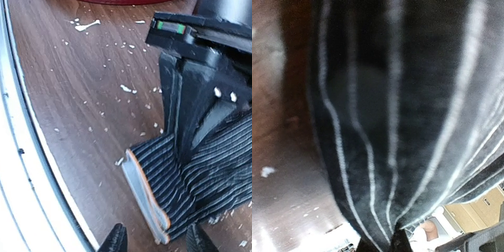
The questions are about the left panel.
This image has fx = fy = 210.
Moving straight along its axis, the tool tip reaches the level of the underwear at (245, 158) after 86 millimeters.
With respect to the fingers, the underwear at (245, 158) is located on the right.
